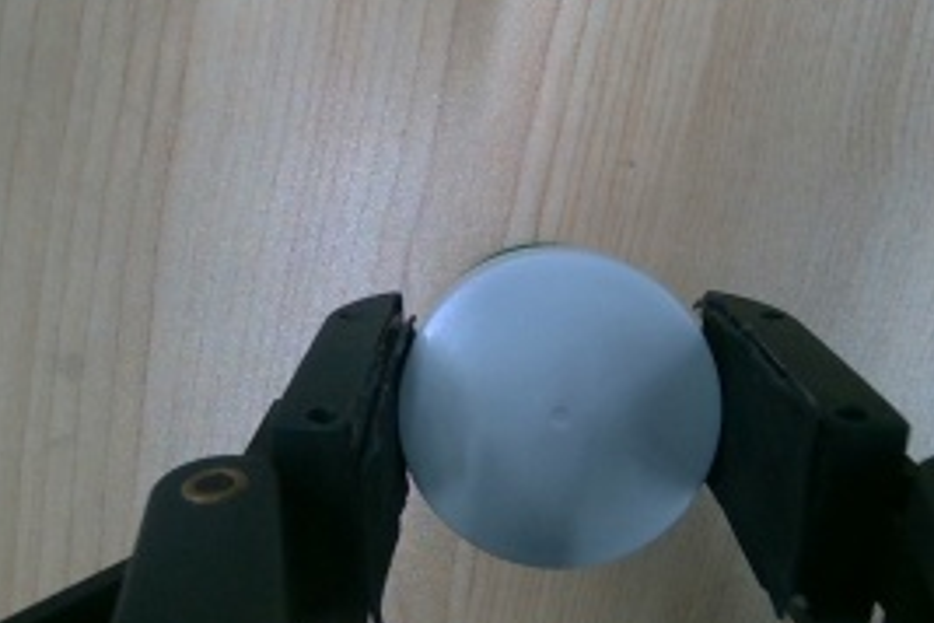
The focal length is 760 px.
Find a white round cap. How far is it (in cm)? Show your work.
Position in the image: (561, 404)
Opposite edges: (400, 407), (718, 407)
Span in the image = 718 - 400 = 318 px
Physical span ≈ 3.8 cm
Distance = focal length · physical span / span in the image = 760 · 3.8 / 318 = 9.1 cm
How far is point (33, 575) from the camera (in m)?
0.156
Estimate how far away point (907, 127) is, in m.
0.141
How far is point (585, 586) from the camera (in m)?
0.152
